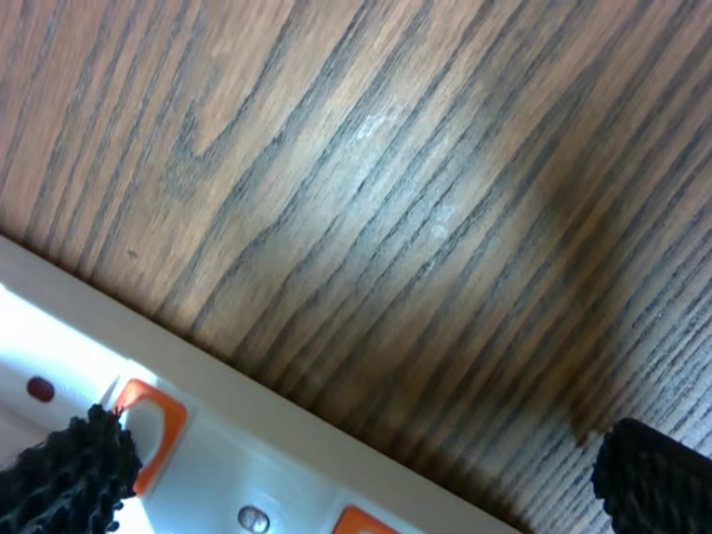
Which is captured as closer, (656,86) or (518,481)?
(656,86)

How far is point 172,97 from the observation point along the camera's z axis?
4.44 inches

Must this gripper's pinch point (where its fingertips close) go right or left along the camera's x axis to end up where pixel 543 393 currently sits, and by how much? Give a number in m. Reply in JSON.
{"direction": "right", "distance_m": 0.037}

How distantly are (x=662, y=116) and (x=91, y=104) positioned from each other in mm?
126

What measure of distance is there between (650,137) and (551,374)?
5.2 centimetres

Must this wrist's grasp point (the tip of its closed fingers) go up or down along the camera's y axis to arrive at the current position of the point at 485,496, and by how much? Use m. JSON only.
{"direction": "down", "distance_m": 0.020}

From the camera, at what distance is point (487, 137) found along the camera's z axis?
0.316 feet

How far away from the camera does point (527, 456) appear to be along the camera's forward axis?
107mm

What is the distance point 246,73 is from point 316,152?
23mm

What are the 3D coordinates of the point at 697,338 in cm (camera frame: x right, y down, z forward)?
(6.9, 1.5, 9.3)

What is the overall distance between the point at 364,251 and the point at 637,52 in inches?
2.59

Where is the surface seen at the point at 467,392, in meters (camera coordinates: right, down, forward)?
(0.025, 0.028, 0.108)

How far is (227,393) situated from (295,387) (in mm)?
17

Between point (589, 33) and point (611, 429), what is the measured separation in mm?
78

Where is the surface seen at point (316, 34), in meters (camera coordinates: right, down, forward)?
(-0.008, -0.049, 0.101)

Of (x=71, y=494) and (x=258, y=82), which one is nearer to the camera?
(x=71, y=494)

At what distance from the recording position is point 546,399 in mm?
104

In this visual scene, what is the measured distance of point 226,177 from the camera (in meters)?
0.113

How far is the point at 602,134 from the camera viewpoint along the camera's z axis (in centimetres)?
9.1

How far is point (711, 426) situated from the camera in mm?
96

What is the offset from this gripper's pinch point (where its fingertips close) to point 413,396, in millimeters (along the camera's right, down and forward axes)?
(9, -4, 17)

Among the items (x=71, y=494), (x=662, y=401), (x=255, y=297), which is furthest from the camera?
(x=255, y=297)

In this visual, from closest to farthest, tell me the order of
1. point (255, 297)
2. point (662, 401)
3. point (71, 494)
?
point (71, 494) < point (662, 401) < point (255, 297)

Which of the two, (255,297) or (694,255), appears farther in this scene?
(255,297)

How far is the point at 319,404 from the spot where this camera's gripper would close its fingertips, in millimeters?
27

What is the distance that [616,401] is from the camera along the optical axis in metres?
0.100

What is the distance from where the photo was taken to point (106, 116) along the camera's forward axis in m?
0.118
